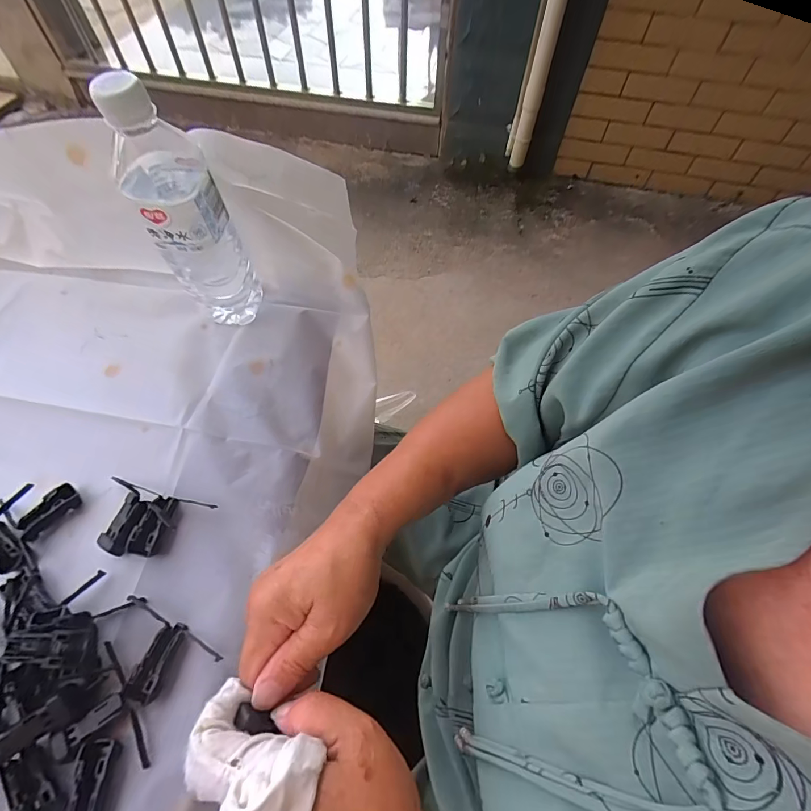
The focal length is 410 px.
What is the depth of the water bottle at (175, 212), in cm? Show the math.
Edge pixels: (95, 76), (253, 321)
Physical span: about 25.2 cm
Apparent span = sqrt((253 - 95)^2 + (321 - 76)^2) = 292 px
Depth = focal length * physical span / apparent span = 410 * 25.2 / 292 = 35.4 cm
